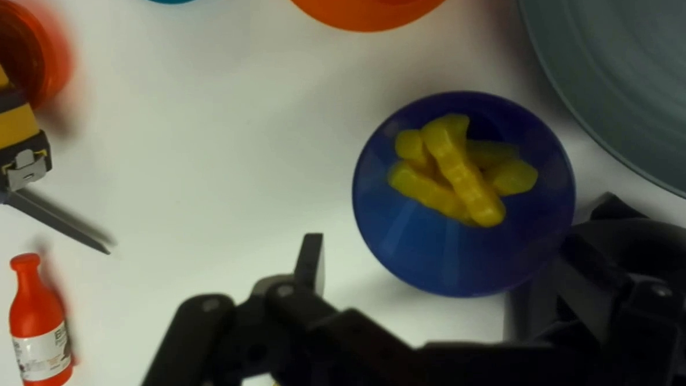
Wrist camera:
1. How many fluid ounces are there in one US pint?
There are 16 US fluid ounces in one US pint.
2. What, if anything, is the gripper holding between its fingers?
The gripper does not appear to be holding anything.
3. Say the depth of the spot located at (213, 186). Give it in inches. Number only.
10.6
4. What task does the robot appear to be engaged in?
Tabletop object manipulation
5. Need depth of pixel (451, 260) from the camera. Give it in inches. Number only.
6.2
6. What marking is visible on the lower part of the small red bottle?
A whitish label with dark print
